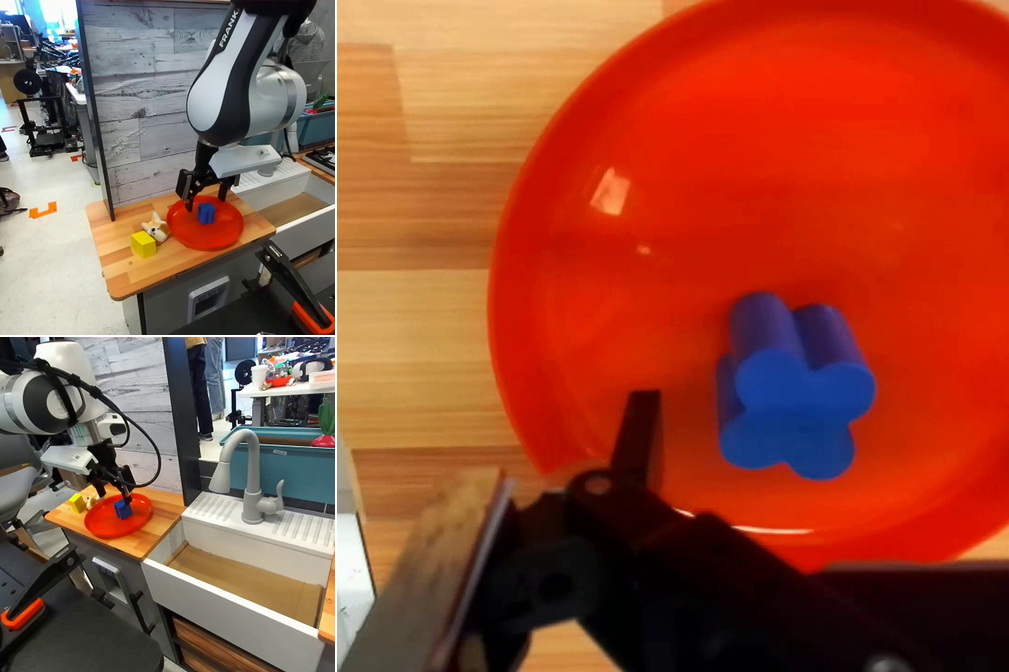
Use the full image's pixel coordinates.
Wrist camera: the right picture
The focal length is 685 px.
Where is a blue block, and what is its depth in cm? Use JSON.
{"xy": [795, 387], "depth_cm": 19.5}
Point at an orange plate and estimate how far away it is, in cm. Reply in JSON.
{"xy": [846, 188], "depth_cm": 21.0}
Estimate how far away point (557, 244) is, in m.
0.206
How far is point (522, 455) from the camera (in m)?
0.235
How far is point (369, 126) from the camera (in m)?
0.189
